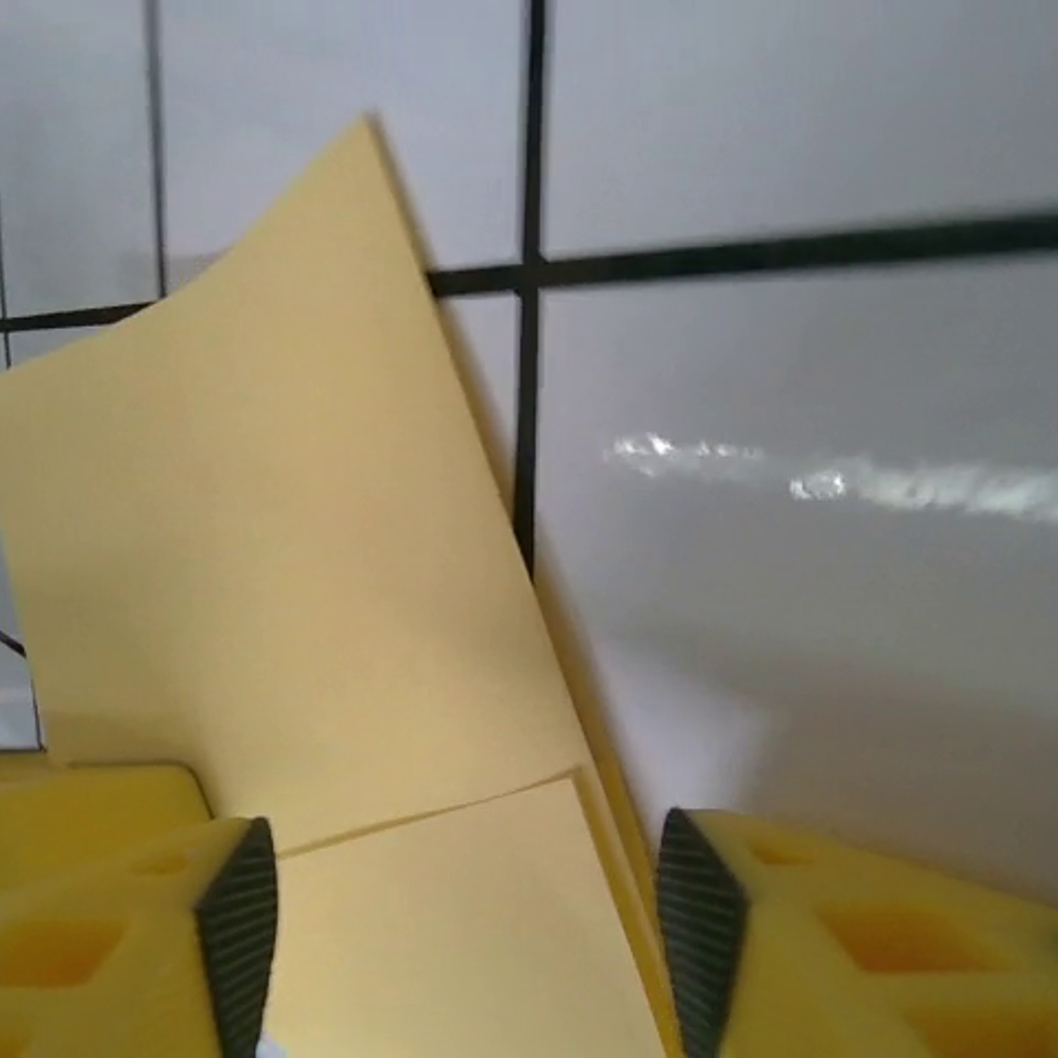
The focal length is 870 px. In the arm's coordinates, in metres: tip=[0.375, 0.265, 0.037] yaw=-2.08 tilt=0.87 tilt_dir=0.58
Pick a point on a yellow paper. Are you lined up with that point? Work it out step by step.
Yellow paper: at (446, 935)
Going straight down, the gripper lands at: (607, 795)
Offset right in the image ≈ -0.026 m
Offset up in the image ≈ -0.027 m
Image right, in the arm's axes = (cos(yaw), sin(yaw)) = (cos(-2.08), sin(-2.08)) = (-0.487, -0.873)
Image up, in the arm's axes = (-sin(yaw), cos(yaw)) = (0.873, -0.487)
Move = offset right · image right + offset up · image up = -0.026 · (-0.487, -0.873) + (-0.027) · (0.873, -0.487) = (-0.011, 0.036) m
New position = tip + move = (0.375, 0.265) + (-0.011, 0.036) = (0.364, 0.301) m
Length of the move = √((-0.011)² + 0.036²) = 0.038 m
Lined up (within 0.02 m)? 0.038 ≥ 0.02, so no
